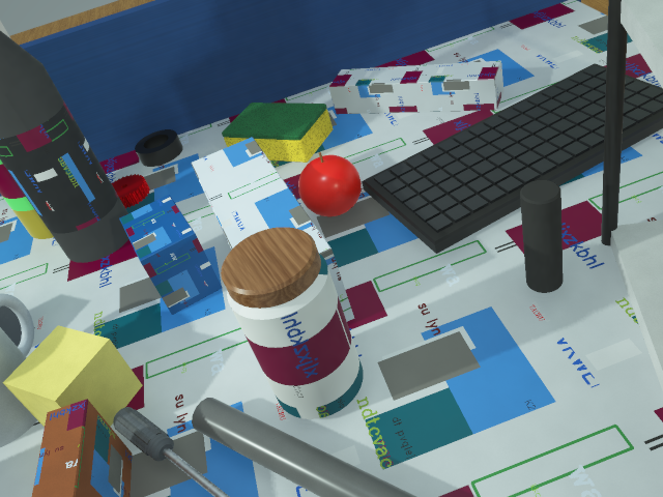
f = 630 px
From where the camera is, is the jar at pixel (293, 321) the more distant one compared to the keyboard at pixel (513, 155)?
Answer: No
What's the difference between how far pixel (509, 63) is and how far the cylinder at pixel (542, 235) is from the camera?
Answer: Approximately 32.5 centimetres
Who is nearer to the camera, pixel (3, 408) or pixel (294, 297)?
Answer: Pixel (294, 297)
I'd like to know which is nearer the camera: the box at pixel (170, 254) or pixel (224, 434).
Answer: Pixel (224, 434)
